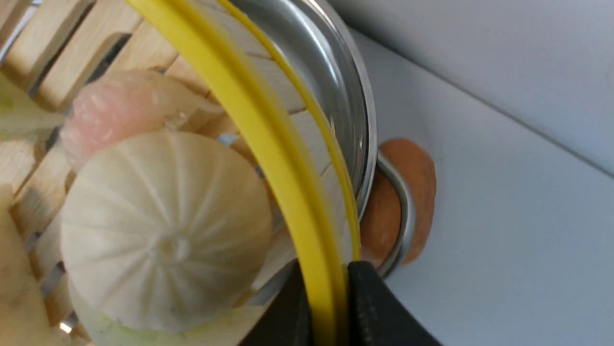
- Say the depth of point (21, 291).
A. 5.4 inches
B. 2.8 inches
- A.
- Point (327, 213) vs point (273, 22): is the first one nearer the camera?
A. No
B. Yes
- B.
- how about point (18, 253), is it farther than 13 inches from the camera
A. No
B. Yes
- A.
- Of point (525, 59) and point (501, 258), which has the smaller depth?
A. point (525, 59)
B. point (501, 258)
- A.
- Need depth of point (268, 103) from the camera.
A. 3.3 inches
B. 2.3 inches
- A.
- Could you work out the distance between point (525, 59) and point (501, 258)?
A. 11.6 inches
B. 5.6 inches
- B.
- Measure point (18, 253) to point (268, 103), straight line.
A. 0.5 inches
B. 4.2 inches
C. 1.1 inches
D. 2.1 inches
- B.
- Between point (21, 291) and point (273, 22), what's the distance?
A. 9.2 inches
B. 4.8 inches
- A.
